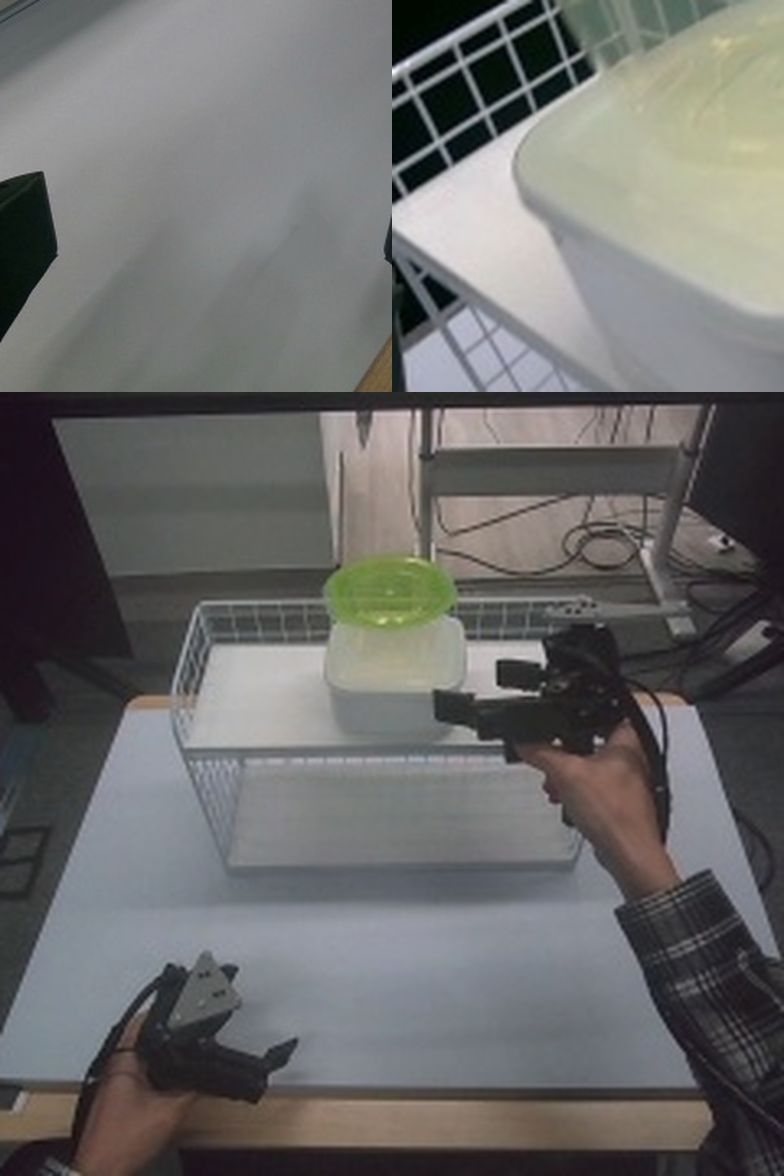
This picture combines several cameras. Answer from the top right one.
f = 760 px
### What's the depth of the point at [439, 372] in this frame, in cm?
56.1 cm

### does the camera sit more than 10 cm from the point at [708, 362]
Yep

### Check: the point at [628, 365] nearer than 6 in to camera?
Nope

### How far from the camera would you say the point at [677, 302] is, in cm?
14.6 cm

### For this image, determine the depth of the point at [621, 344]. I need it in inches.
8.3 in

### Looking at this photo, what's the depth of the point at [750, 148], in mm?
170 mm

